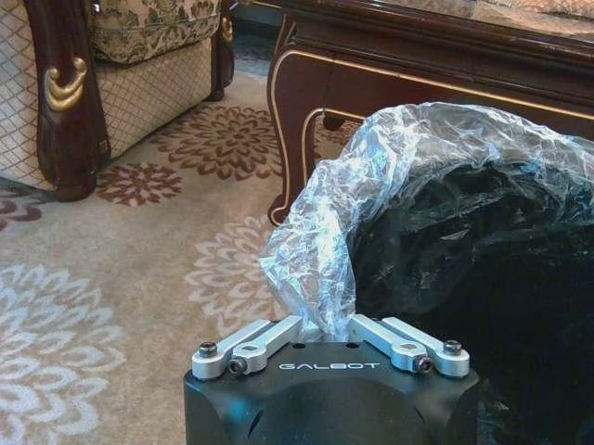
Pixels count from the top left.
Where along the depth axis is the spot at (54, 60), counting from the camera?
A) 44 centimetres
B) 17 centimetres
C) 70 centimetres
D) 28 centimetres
C
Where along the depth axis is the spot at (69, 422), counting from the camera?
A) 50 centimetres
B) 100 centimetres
A
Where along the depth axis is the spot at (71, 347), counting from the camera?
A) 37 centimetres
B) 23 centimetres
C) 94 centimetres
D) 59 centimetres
D
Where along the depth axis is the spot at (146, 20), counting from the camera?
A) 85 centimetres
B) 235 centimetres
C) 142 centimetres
A
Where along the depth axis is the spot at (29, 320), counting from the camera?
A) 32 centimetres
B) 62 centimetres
B
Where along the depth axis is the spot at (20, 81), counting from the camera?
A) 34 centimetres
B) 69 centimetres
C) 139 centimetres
B
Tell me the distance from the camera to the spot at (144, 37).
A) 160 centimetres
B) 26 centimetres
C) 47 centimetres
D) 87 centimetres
D
